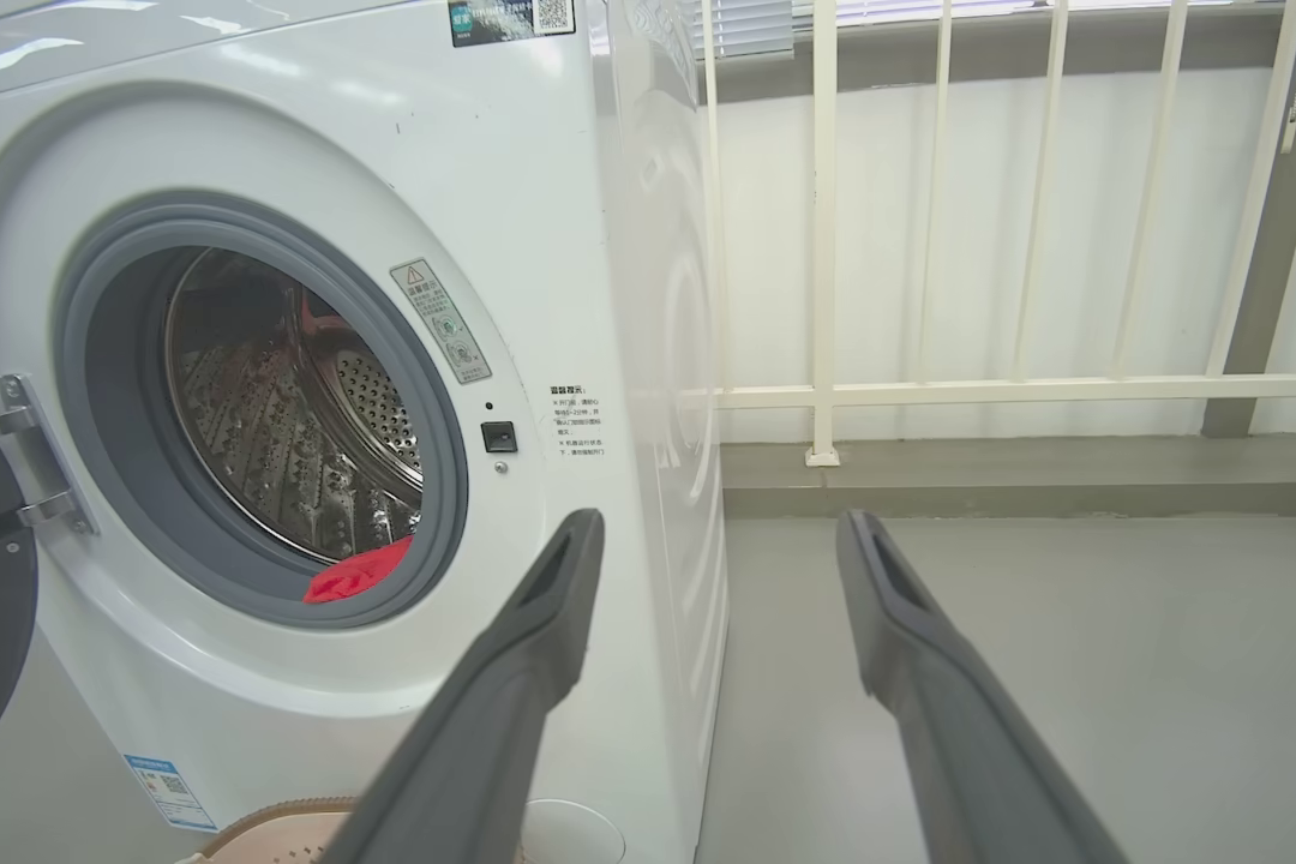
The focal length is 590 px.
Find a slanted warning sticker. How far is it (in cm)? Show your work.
Pixel: (417, 280)
Edges: (406, 264), (480, 379)
Apparent size = √((480 − 406)² + (379 − 264)²) = 137 px
Real size ≈ 8.3 cm
Depth = focal length × real size / apparent size = 590 × 8.3 / 137 = 35.7 cm
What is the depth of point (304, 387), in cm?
78.9
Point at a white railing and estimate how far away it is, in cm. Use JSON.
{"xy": [1237, 385], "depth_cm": 122.0}
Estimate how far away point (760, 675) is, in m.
0.849
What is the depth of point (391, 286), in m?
0.374
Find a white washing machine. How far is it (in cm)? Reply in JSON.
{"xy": [321, 277], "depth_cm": 37.4}
